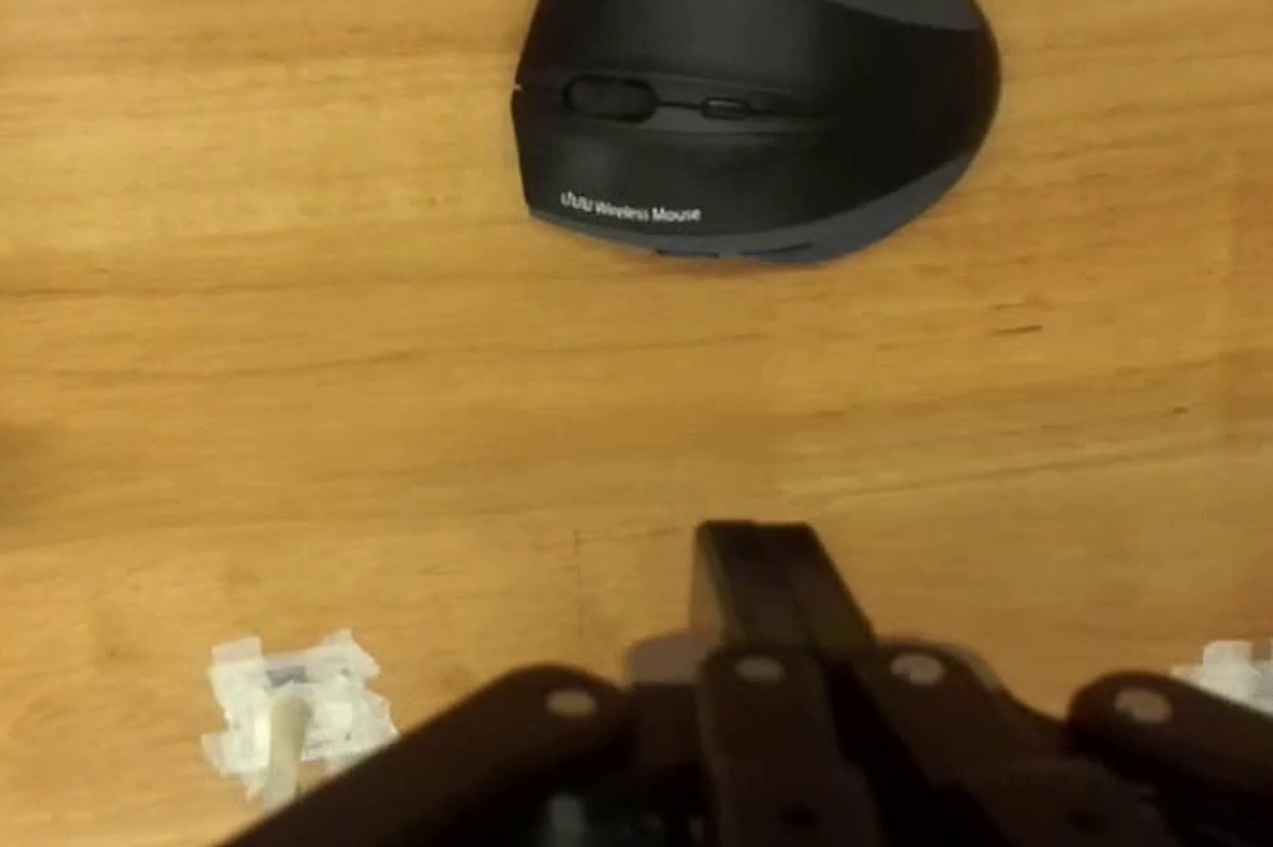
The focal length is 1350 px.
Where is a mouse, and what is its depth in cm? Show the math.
Pixel: (756, 72)
Opposite edges: (517, 135), (997, 64)
Size in pixels = √((997 − 517)² + (135 − 64)²) = 485 px
Actual size ≈ 10.0 cm
Depth = focal length × actual size / size in pixels = 1350 × 10.0 / 485 = 27.8 cm
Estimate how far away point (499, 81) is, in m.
0.29
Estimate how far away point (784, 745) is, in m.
0.11
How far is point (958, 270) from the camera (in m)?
0.32
